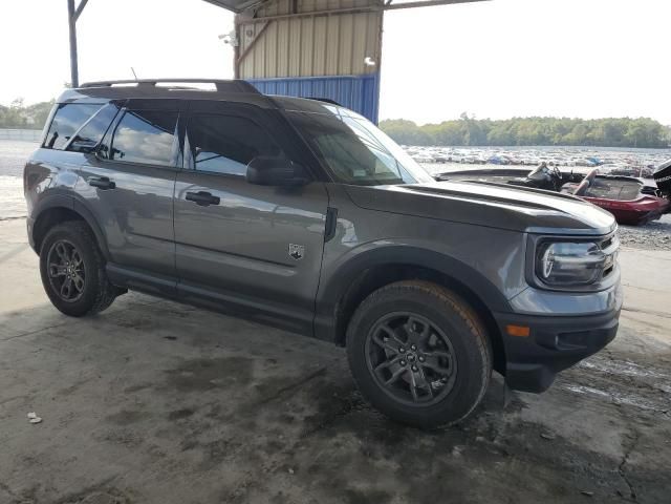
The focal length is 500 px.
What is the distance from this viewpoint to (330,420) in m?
2.79

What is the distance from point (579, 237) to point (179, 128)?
8.73 feet

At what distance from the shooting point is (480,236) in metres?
2.48

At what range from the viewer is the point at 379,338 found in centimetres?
280

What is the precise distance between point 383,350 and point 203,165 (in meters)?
1.72

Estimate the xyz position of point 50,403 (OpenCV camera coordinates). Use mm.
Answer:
(-1616, 860, 2822)

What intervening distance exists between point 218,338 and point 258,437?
1.48 meters

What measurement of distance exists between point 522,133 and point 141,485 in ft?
199

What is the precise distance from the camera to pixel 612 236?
2.79 metres

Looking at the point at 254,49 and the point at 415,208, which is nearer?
the point at 415,208

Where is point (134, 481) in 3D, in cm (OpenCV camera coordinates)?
(-89, 101, 220)

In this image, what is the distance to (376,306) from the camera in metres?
2.75

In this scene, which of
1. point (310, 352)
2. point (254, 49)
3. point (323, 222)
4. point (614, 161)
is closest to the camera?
point (323, 222)

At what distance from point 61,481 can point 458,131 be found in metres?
68.8

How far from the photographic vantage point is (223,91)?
11.1 feet

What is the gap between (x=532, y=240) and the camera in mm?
2395

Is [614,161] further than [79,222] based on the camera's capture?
Yes

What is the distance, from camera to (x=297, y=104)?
11.2ft

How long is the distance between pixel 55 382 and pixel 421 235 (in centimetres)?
241

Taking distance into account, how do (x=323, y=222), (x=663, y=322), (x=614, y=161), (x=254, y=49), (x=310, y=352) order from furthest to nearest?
(x=614, y=161), (x=254, y=49), (x=663, y=322), (x=310, y=352), (x=323, y=222)

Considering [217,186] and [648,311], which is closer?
[217,186]

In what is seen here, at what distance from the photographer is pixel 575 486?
7.55 ft

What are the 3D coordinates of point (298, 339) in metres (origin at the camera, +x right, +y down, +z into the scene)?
(-0.30, 0.71, 4.01)
